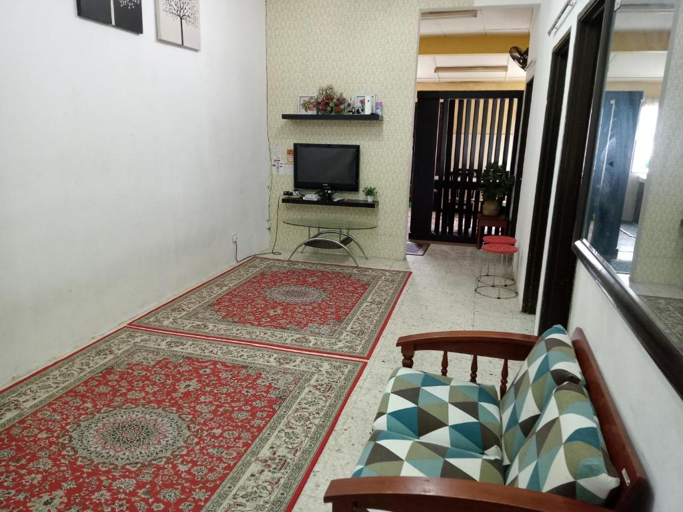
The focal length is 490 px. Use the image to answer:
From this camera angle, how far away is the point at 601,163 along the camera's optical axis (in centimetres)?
194

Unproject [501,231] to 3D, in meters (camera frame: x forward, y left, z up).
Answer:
(6.44, -2.09, 0.32)

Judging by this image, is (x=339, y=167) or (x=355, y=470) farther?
(x=339, y=167)

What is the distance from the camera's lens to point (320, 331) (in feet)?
11.6

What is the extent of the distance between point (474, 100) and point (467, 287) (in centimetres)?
286

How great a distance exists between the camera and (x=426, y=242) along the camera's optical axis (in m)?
6.77

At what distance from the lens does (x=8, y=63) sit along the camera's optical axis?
263 cm

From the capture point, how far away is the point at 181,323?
3.62m

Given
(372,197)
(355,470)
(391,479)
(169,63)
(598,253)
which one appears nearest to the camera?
(391,479)

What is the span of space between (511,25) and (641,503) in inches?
264

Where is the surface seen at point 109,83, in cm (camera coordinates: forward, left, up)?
(335, 158, 118)

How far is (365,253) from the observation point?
5.85 m

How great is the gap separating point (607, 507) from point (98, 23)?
3.70m

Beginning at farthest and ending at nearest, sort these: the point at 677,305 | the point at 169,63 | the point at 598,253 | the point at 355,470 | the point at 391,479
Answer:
the point at 169,63 > the point at 598,253 > the point at 355,470 > the point at 391,479 > the point at 677,305

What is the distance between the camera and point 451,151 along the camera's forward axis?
655 cm

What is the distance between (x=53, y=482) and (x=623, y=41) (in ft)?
8.97

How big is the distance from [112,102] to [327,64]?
2749mm

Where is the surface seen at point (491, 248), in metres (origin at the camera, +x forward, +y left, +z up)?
(4.37, -1.34, 0.07)

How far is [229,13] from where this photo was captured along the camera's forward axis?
482 centimetres

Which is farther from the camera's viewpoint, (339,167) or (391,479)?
(339,167)

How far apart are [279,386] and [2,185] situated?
6.07 feet

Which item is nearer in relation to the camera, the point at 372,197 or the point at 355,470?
the point at 355,470

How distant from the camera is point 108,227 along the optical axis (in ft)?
11.3
